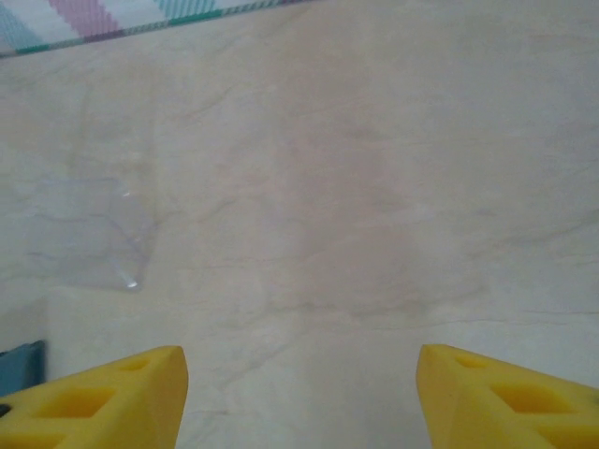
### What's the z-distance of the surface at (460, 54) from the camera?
Approximately 318 millimetres.

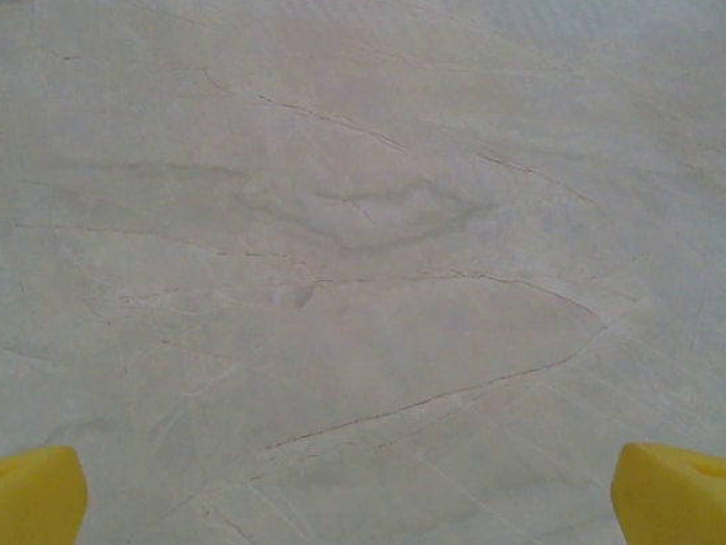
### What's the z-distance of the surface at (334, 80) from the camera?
Approximately 252 millimetres.

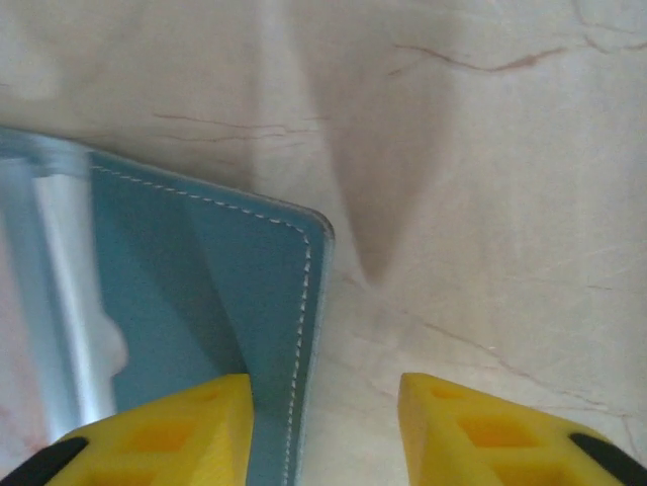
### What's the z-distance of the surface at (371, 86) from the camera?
Approximately 78 millimetres.

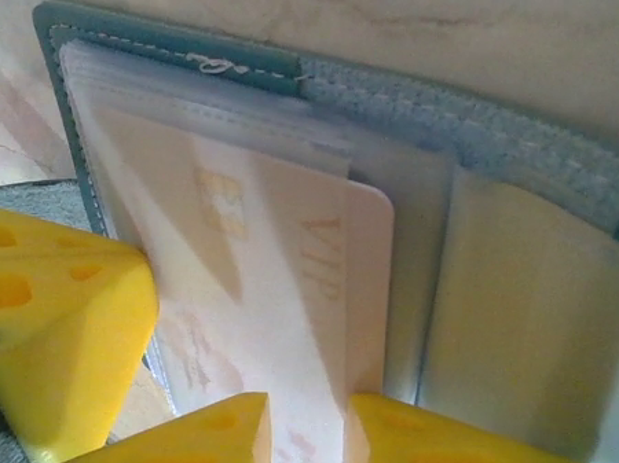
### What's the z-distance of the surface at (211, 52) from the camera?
Approximately 77 millimetres.

